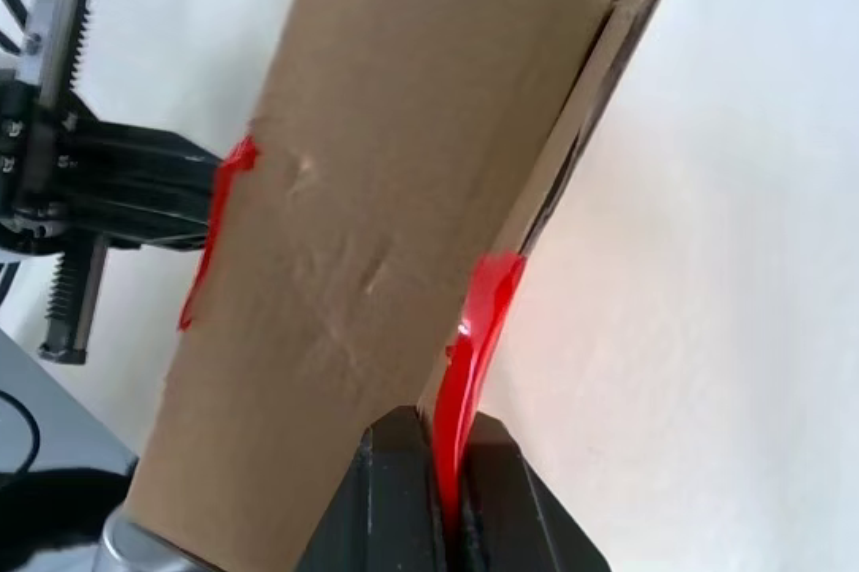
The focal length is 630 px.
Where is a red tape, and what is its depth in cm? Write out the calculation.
Position in the image: (496, 274)
Edge pixels: (439, 493), (500, 255)
Size in pixels = √((500 − 439)² + (493 − 255)²) = 246 px
Real size ≈ 2.8 cm
Depth = focal length × real size ÷ size in pixels = 630 × 2.8 ÷ 246 = 7.2 cm
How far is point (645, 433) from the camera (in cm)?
20.2
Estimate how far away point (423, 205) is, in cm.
12.0
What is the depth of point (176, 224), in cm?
17.9
